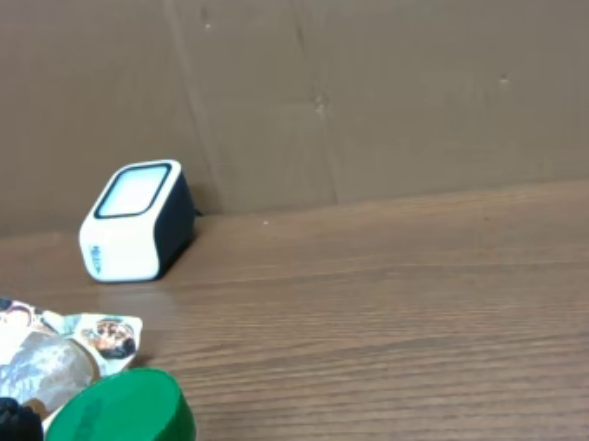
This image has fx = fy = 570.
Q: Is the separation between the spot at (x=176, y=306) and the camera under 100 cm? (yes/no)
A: yes
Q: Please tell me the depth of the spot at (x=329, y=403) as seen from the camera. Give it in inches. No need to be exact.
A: About 14 in from the camera.
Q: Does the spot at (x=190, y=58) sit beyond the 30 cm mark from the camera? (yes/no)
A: yes
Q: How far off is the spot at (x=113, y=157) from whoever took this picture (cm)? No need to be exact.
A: Roughly 72 cm from the viewpoint.
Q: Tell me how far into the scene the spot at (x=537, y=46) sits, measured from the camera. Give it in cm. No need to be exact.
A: 53 cm, roughly.
